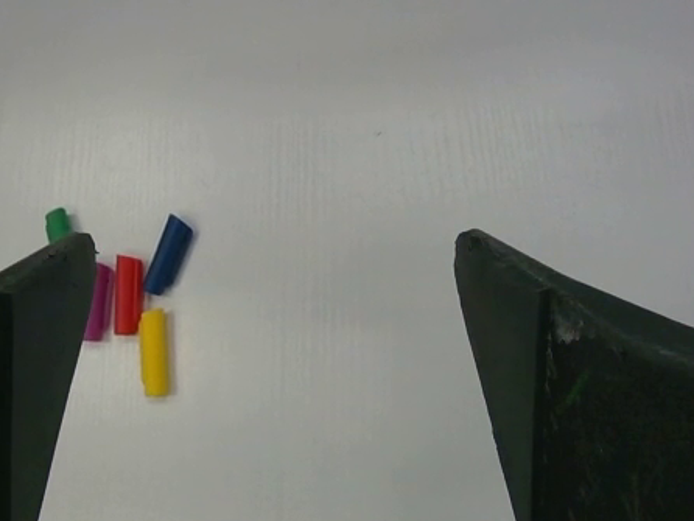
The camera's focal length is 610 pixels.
Q1. After turning the image 90 degrees clockwise, is the green cap at (58, 221) above or below the blue cap at (176, 240)?
A1. above

Q2. Would you be wrong to say the yellow cap at (154, 374) is in neither the centre nor the right of the picture?
A2. no

Q3. Nudging the yellow cap at (154, 374) so it sits further from the image's vertical centre line means moving it which way, right or left?
A3. left

Q4. Starting above the blue cap at (176, 240), does the gripper need to move right in the image to reach the green cap at (58, 221)?
A4. no

Q5. Counting pixel rows from the top of the image, which of the blue cap at (176, 240) or the yellow cap at (154, 374) has the lower row index?
A5. the blue cap

